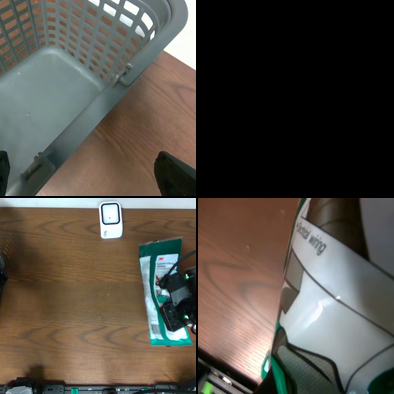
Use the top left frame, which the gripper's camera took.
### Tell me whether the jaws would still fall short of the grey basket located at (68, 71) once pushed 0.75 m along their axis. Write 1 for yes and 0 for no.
0

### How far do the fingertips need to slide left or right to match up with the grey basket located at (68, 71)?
0.033 m to the left

